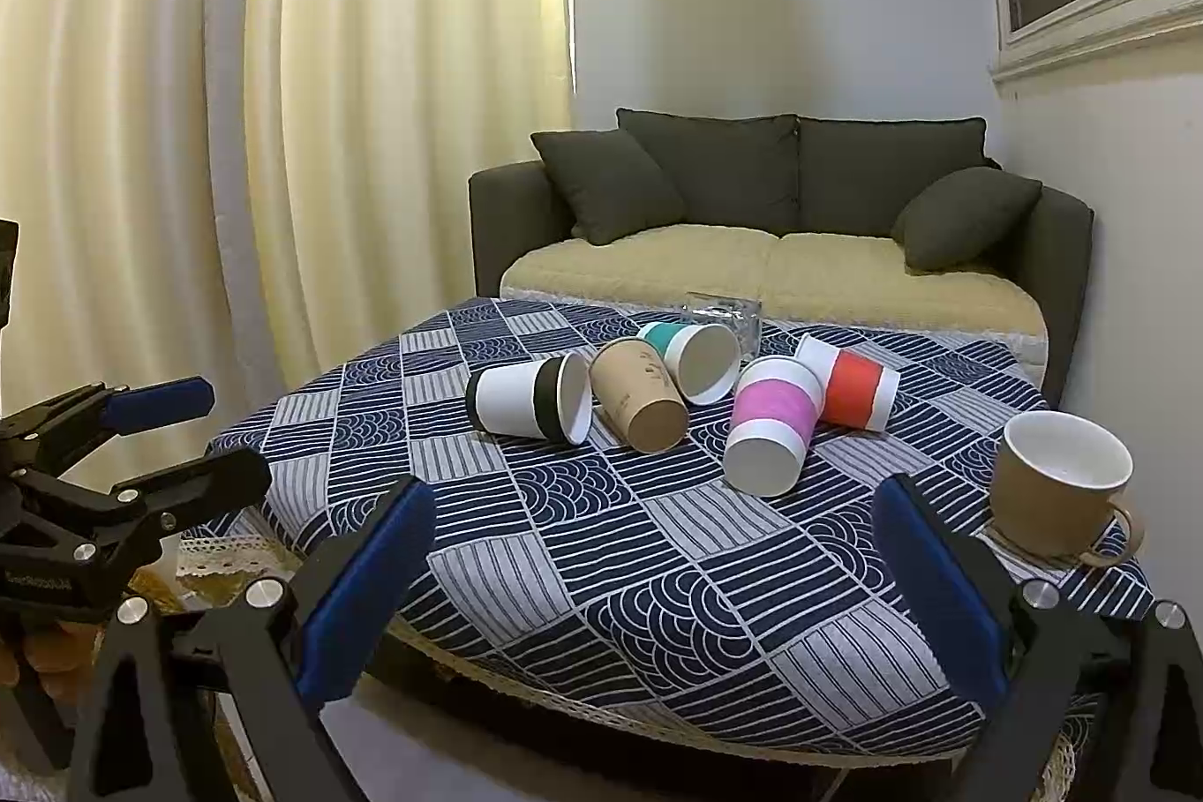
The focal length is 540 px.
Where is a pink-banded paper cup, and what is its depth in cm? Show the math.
Pixel: (780, 393)
Endpoints: (731, 418), (812, 434)
Size in pixels = √((812 − 731)² + (434 − 418)²) = 83 px
Physical size ≈ 5.8 cm
Distance = focal length × physical size / size in pixels = 540 × 5.8 / 83 = 37.7 cm
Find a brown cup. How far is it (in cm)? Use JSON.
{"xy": [1045, 485], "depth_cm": 24.3}
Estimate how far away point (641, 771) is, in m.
0.470
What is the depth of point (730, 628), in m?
0.250
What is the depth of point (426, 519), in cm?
10.6
